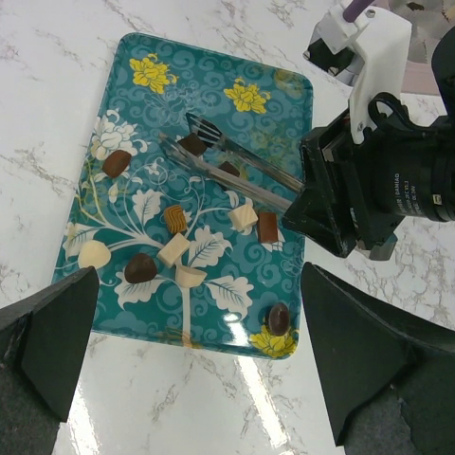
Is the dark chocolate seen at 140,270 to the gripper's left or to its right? left
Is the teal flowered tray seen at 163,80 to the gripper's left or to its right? left
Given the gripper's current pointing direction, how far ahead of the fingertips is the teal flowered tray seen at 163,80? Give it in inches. 14.7 in
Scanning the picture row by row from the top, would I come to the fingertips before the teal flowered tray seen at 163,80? no
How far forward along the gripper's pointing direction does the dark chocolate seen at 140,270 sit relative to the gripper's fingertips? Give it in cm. 12.9 cm
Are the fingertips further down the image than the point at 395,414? no
